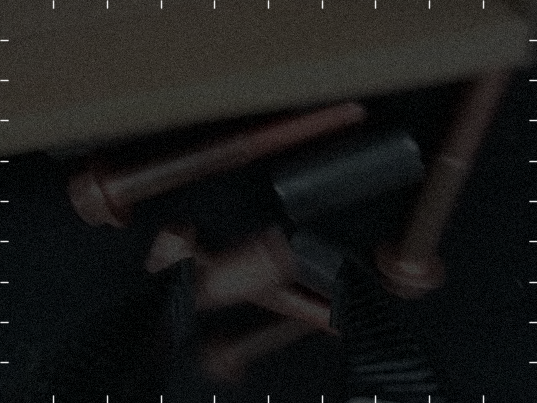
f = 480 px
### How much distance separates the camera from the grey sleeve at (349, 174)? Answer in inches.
Around 4.7 in.

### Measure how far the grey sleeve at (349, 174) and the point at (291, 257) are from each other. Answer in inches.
Around 1.2 in.

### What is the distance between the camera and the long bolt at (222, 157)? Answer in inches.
Around 4.6 in.

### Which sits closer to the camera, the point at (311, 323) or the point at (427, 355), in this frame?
The point at (427, 355).

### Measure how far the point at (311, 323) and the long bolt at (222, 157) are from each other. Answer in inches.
Around 2.6 in.

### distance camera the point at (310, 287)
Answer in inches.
Around 5.6 in.

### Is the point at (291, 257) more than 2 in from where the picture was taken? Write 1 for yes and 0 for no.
1

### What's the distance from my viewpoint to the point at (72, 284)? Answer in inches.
Around 6.1 in.

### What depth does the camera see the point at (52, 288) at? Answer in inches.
Around 6.1 in.

